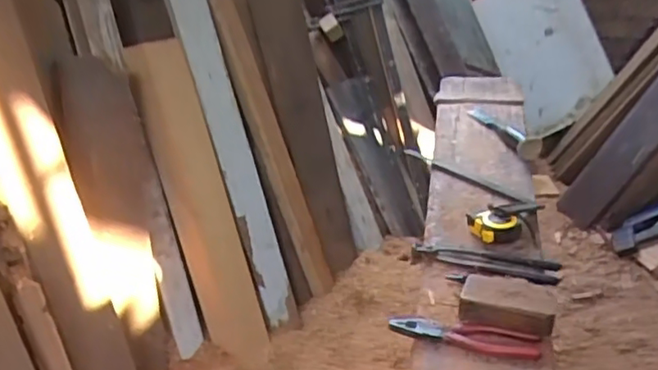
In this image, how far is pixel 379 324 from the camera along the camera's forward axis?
1.483m

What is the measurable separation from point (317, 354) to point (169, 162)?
1.773 feet

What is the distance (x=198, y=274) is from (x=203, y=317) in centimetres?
8.5

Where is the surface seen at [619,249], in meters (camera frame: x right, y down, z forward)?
(0.832, 0.186, 1.801)

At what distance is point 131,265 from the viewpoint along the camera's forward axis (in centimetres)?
105.5

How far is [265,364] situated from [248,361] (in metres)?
0.040

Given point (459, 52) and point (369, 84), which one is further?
point (459, 52)

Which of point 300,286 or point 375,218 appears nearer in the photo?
point 300,286

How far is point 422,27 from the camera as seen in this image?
1.625 meters

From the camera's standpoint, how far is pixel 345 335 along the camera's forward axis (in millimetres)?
1447

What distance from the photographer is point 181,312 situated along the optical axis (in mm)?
1174

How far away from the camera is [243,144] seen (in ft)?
3.891

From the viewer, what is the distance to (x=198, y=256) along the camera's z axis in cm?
120.4

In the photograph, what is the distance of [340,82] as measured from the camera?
158.6cm

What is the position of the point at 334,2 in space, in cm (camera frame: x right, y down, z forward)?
(1.4, -43.8, 151.2)

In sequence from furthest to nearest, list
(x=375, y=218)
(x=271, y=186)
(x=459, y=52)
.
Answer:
(x=459, y=52)
(x=375, y=218)
(x=271, y=186)

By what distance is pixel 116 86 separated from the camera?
1.060 m

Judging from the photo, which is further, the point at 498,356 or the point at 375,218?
the point at 375,218

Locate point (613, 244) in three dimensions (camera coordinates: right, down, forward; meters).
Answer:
(0.822, 0.171, 1.817)

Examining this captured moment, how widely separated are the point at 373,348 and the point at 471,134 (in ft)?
1.725

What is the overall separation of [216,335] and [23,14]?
671 mm

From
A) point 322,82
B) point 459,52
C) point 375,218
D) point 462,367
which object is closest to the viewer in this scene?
point 462,367

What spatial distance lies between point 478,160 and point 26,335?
32.03 inches
